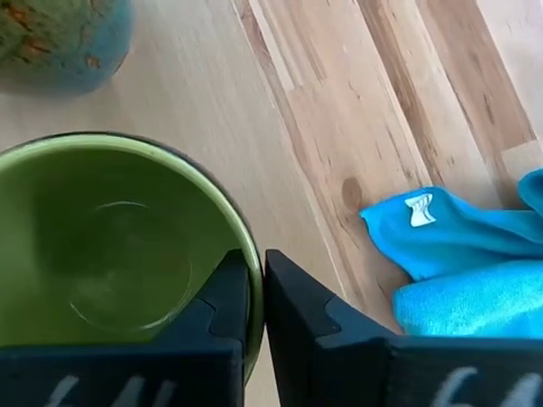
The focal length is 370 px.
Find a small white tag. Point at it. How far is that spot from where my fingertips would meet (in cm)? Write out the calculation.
Where the fingertips would meet: pixel (258, 267), depth ≈ 10.9 cm
Small white tag: pixel (416, 202), depth ≈ 30.6 cm
Forward = object depth − fingertip depth = 30.6 − 10.9 = 19.7 cm
Right of the fingertips ≈ 15.2 cm
Down from the fingertips ≈ -2.0 cm
Distance = √(forward² + right² + down²) = √(19.7² + 15.2² + (-2.0)²) = 25.0 cm
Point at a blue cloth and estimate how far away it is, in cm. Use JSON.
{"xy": [488, 260], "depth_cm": 29.3}
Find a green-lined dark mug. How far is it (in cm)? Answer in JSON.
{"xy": [42, 46], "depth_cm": 13.1}
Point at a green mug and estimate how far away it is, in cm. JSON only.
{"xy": [70, 244], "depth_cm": 13.8}
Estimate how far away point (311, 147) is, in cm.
33.4
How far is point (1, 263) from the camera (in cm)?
11.7
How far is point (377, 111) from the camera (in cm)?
32.5
